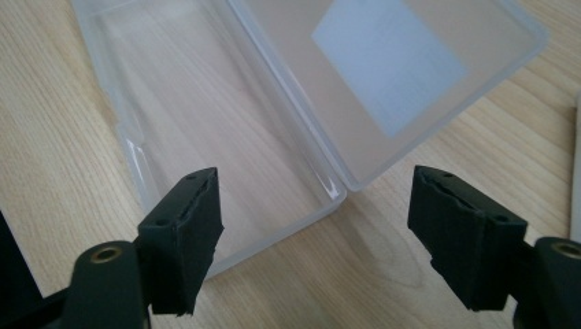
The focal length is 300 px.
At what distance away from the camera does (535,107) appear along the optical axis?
15.1cm

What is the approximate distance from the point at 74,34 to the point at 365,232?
0.191 metres

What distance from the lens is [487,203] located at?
7.0 cm

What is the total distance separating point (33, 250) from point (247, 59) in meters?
0.132

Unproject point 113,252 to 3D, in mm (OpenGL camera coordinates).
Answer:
(-39, -19, -65)

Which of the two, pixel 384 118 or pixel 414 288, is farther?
pixel 384 118

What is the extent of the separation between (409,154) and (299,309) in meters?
0.085

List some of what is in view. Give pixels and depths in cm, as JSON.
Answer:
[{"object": "pale label", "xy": [388, 62], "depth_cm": 16.1}]

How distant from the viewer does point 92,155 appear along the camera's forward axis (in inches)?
5.53

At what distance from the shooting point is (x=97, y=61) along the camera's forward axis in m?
0.162

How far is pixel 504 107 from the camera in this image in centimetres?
15.1

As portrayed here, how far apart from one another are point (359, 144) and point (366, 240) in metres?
0.045

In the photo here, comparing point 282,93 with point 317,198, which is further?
point 282,93

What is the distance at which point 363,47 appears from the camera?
16.5cm

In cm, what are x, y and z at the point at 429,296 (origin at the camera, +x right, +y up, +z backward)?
(5.6, -5.2, -11.7)

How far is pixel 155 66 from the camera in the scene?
16.1 centimetres

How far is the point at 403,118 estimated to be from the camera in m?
0.148

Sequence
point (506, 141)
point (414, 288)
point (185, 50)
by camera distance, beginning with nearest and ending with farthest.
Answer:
point (414, 288)
point (506, 141)
point (185, 50)
